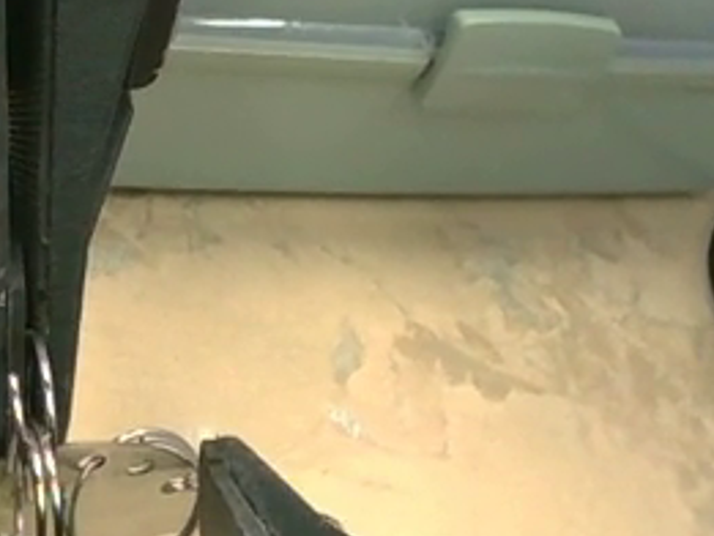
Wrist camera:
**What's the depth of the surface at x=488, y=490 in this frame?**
55.1 cm.

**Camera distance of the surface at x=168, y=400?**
52.1 cm.

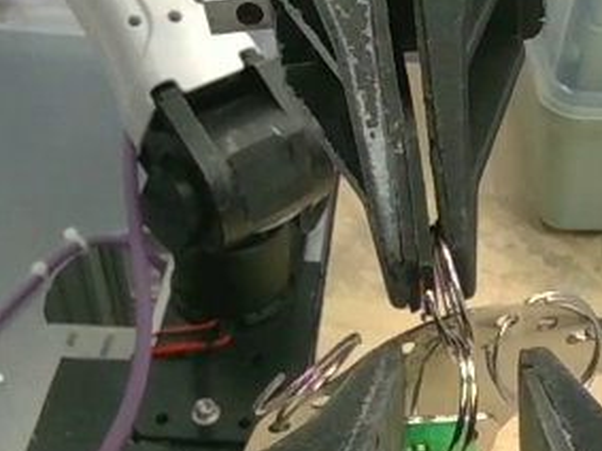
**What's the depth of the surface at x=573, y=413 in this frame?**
10.0 cm.

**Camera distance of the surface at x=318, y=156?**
44.8 cm.

